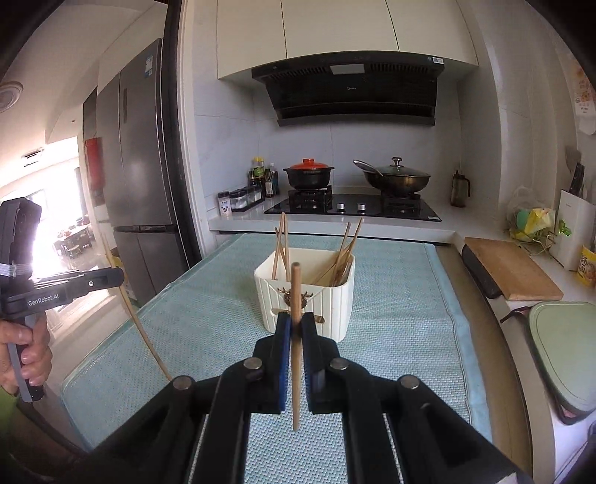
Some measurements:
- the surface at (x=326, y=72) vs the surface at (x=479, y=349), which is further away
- the surface at (x=326, y=72)
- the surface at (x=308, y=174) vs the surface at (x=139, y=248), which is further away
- the surface at (x=139, y=248)
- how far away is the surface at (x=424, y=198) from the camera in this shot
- 1133 millimetres
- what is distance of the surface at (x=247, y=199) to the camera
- 1131 millimetres
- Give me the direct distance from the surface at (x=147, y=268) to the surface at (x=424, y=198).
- 1769 millimetres
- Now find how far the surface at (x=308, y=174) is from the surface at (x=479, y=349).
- 950 millimetres
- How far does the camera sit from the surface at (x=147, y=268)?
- 1289 millimetres
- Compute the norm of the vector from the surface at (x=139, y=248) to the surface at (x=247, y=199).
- 813 millimetres
